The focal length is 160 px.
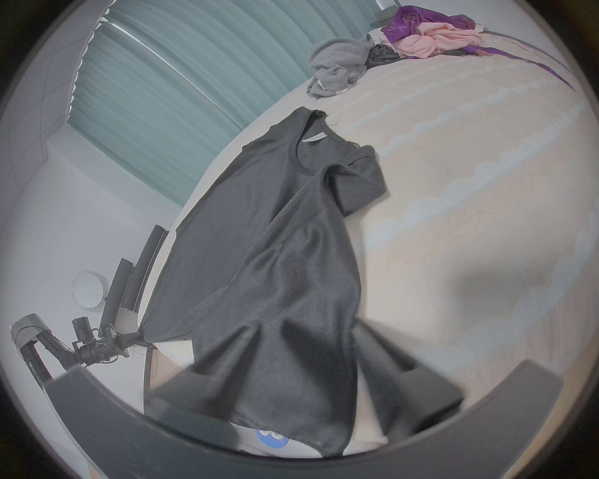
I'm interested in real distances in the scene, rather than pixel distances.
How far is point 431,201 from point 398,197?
2.2cm

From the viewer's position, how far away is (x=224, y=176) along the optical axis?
40.3cm

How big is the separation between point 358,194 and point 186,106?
77.84 inches

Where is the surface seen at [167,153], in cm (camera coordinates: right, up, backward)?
(-160.0, 103.4, -148.1)

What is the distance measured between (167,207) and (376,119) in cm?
284.7

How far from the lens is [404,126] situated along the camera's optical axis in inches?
4.81

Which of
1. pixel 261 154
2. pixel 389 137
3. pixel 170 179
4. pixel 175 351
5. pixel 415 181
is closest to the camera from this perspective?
pixel 415 181

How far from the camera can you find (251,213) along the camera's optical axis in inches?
9.27

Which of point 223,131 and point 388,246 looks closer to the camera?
point 388,246

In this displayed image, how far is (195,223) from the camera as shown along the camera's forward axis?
0.394 meters

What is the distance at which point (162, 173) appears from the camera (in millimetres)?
1696

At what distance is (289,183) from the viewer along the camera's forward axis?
0.175 metres

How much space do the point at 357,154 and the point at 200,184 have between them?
3.329ft

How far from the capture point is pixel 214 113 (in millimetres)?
1206

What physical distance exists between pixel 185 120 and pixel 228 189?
67.81 inches

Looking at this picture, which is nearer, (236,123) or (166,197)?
(236,123)

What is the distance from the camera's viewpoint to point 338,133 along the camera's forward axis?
18.4 centimetres

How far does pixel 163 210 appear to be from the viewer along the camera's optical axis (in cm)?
197.1

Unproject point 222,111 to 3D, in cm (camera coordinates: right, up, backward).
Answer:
(-72.7, 121.6, -120.0)

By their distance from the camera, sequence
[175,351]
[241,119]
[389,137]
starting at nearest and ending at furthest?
[389,137] → [175,351] → [241,119]

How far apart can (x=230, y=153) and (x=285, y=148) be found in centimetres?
61.6

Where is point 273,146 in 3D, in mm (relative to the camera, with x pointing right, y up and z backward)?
(-50, 182, -290)

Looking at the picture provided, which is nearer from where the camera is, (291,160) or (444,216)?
(444,216)
